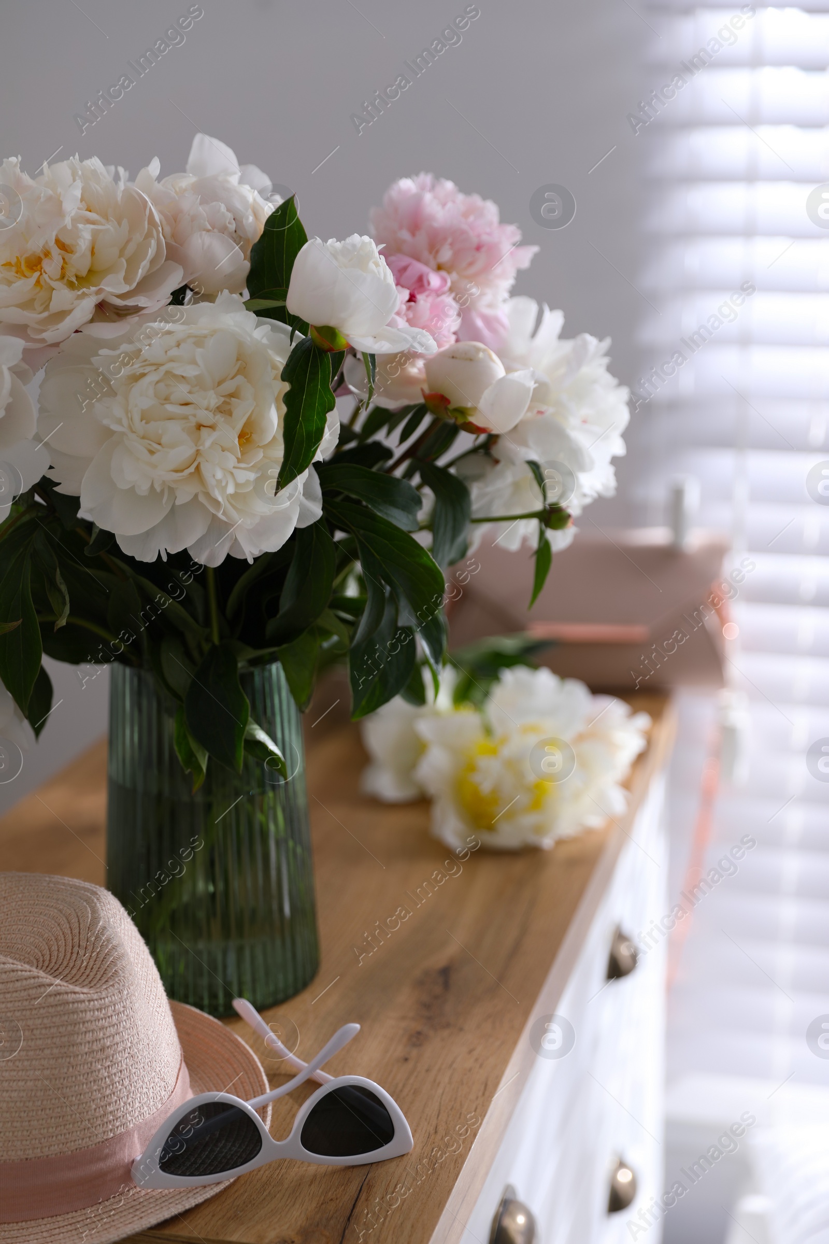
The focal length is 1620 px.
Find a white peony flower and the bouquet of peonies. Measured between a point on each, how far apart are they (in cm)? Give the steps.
White peony flower: pixel (181, 433), depth ≈ 78.8 cm
Bouquet of peonies: pixel (506, 753), depth ≈ 124.0 cm
Difference in the image plane ≈ 26.6 cm
Depth difference = 124.0 - 78.8 = 45.2 cm
Distance = sqrt(difference in the image plane^2 + depth difference^2) = sqrt(26.6^2 + 45.2^2) = 52.4 cm
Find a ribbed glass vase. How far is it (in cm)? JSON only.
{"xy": [211, 850], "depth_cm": 97.3}
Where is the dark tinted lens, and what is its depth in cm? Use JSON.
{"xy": [210, 1141], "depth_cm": 83.3}
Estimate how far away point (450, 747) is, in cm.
127.1
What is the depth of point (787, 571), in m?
1.650
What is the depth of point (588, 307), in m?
1.601
